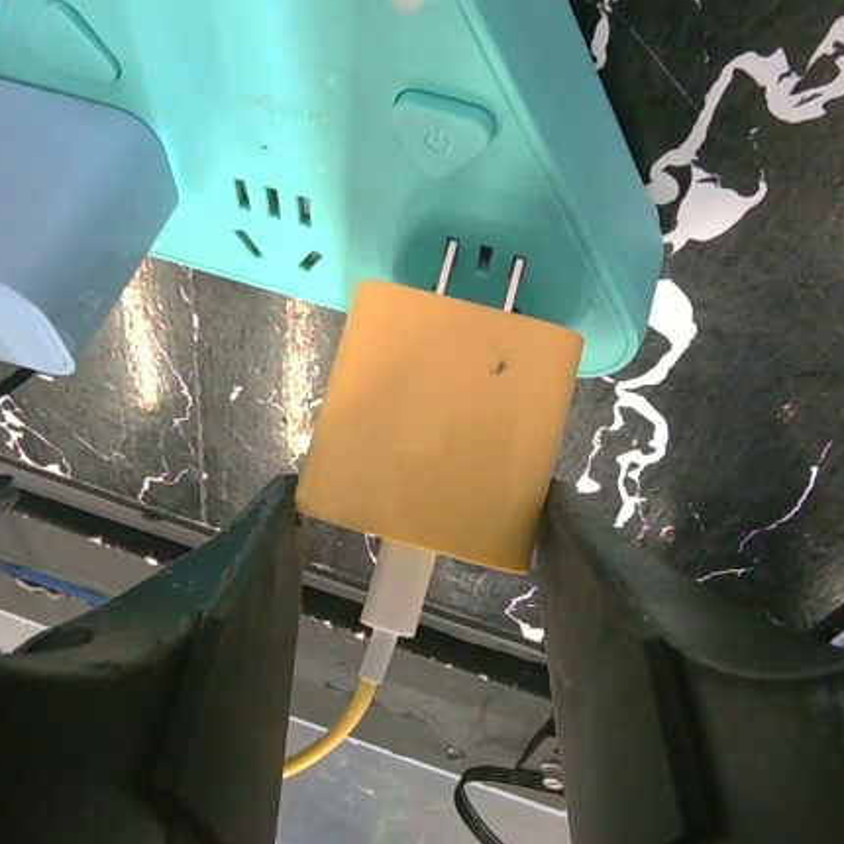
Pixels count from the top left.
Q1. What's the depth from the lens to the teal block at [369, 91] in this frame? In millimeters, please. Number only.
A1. 120

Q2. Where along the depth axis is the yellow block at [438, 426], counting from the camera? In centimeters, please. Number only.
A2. 12.8

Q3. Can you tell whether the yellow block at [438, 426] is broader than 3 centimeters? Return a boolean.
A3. true

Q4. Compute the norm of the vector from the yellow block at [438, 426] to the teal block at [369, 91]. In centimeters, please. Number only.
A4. 5.5

